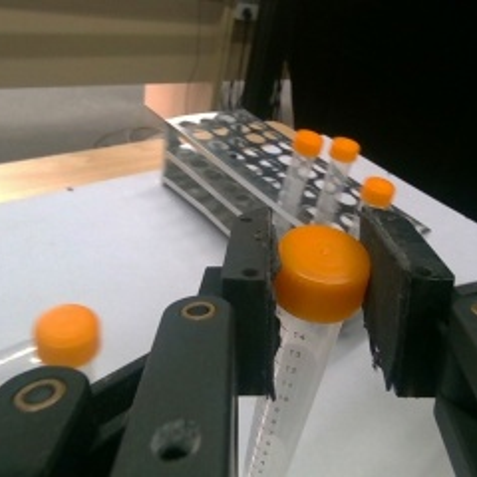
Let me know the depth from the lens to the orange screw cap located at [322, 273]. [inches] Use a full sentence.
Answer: The camera is separated from the orange screw cap located at [322, 273] by 3.7 in.
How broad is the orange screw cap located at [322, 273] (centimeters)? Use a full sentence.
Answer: Side to side, the width of the orange screw cap located at [322, 273] is about 1.9 cm.
